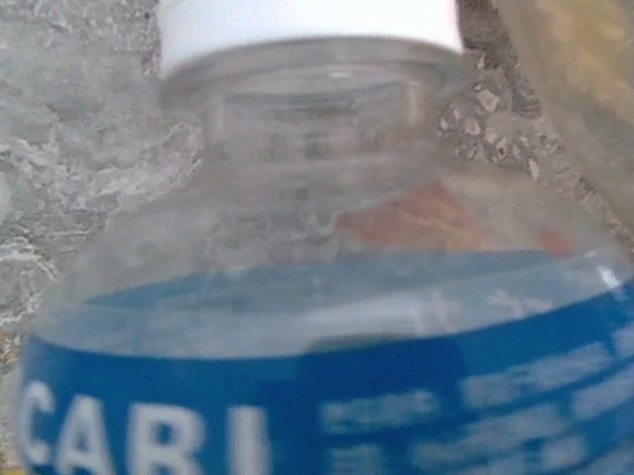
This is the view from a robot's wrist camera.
The z-distance from the camera to pixel (487, 164) is 0.093 meters.
The distance from the camera to pixel (355, 20) is 0.065 meters.
The camera is separated from pixel (136, 98) by 0.091 meters.
In the real scene, pixel (136, 98) and pixel (487, 164) are separated by 0.059 meters, point to point.
The estimated depth of pixel (399, 76) from the camera is 0.076 meters.
Measured point to point, pixel (399, 76) and pixel (334, 76) are 0.010 meters apart.
In camera coordinates, pixel (255, 74) has a depth of 0.072 meters.
Seen from the camera, pixel (334, 76) lies at a depth of 0.072 meters.
